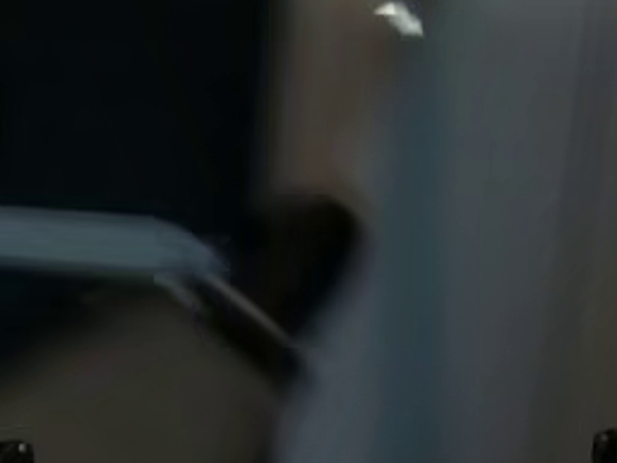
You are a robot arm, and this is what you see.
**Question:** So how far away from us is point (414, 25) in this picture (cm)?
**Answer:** ~63.2 cm.

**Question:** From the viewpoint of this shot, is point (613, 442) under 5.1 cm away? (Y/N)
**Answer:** N.

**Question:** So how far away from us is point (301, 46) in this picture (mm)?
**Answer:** ~624 mm.

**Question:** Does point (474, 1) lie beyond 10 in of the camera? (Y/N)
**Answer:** Y.

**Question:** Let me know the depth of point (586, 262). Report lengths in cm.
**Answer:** ~66.5 cm.

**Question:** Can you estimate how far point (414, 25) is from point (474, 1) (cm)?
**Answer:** ~4.1 cm.

